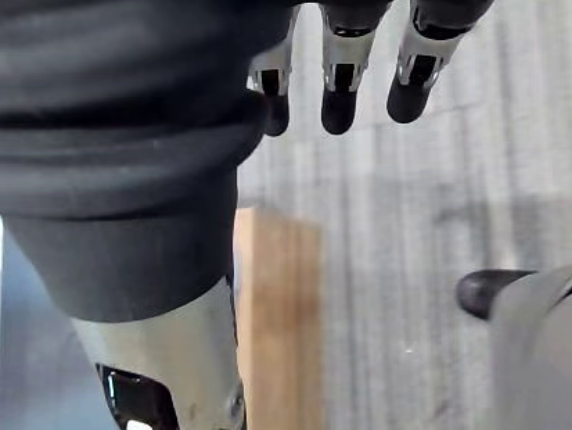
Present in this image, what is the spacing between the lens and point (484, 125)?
58.6 cm

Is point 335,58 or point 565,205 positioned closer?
point 335,58

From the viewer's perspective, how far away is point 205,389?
2.65 inches

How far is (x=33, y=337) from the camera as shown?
0.304m

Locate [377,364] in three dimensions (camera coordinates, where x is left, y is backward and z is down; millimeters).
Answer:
(-131, -606, 215)

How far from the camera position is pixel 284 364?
2.059 ft

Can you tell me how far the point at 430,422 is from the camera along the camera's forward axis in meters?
0.563

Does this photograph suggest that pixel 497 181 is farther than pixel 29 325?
Yes

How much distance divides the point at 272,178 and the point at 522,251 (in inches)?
15.58

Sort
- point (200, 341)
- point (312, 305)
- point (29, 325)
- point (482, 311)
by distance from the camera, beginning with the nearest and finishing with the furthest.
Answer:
point (200, 341) → point (29, 325) → point (482, 311) → point (312, 305)

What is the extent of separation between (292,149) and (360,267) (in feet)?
0.769

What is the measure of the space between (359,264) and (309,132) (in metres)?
0.238

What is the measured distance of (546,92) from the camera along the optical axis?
0.558 meters

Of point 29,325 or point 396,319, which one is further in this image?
point 396,319

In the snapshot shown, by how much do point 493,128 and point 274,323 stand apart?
0.409 meters

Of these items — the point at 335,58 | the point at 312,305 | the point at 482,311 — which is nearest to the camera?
the point at 335,58

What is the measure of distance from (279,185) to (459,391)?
1.347 feet

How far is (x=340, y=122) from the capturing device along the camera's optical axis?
0.185 metres

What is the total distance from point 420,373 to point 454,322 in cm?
8.6

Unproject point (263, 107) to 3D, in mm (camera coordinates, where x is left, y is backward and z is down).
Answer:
(4, -65, -17)

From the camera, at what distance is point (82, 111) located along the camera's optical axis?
0.046 metres

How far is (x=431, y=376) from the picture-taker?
57.0 cm

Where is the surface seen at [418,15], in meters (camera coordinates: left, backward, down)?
(-0.037, -0.118, -0.055)
